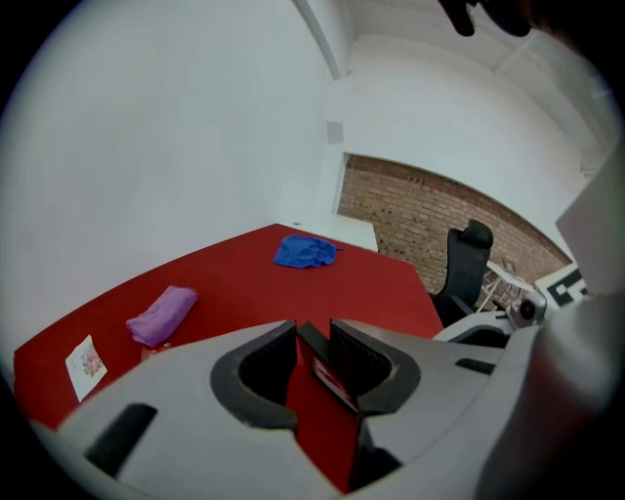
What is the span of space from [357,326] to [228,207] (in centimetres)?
61.4

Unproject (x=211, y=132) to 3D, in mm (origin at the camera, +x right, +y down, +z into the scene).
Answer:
(-329, -384, 348)

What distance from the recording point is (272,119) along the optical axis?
0.562m

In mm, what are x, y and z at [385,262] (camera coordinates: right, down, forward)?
(330, 56, 624)

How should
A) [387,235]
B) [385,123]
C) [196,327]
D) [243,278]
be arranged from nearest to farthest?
[196,327] → [243,278] → [385,123] → [387,235]

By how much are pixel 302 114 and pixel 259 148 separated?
1.588ft

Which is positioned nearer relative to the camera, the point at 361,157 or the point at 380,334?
the point at 380,334

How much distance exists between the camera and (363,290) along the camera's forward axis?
41.5cm

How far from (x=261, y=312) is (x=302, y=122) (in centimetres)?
107.8

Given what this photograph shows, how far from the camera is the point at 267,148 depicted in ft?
2.006

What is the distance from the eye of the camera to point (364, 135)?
46.93 inches

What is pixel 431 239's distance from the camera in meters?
1.425

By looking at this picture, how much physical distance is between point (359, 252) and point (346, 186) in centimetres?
118.9

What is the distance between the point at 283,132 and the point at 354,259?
0.758 m

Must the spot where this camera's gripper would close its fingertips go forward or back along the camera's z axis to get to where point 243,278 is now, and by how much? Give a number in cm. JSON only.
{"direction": "forward", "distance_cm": 26.3}

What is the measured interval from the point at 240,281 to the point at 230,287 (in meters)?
0.033

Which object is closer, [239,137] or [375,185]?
[239,137]

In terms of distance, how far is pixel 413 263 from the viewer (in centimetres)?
158.4

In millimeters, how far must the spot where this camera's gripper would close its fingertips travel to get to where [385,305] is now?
335

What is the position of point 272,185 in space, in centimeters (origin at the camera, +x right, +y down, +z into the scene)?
(-21.3, -35.3, 74.9)

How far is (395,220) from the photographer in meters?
1.515

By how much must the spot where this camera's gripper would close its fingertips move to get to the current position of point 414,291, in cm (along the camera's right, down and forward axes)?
(34.6, 9.2, 33.1)

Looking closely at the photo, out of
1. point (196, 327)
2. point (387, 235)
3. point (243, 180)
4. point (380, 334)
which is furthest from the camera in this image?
point (387, 235)

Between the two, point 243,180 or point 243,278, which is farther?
point 243,180

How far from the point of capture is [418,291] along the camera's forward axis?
0.443 m

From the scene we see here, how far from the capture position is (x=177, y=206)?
1.121 ft

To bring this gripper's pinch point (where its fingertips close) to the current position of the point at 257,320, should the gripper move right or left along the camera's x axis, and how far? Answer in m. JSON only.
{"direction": "left", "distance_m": 0.117}
